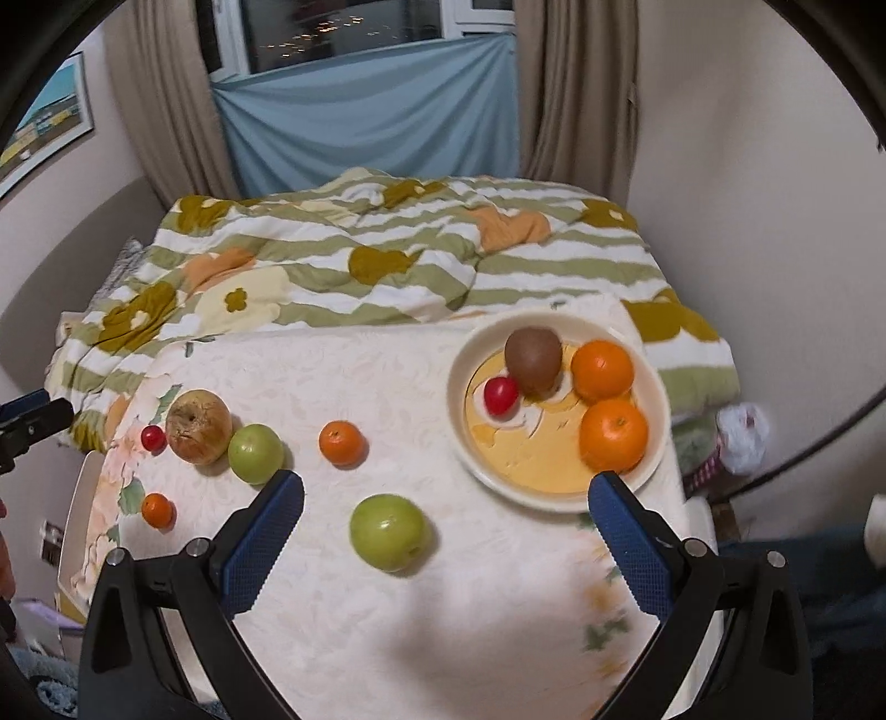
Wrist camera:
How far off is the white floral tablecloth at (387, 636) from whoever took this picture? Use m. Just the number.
0.188
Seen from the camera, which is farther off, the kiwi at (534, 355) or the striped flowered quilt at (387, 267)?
striped flowered quilt
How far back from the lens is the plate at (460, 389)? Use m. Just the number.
0.298
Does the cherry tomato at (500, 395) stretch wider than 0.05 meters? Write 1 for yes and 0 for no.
0
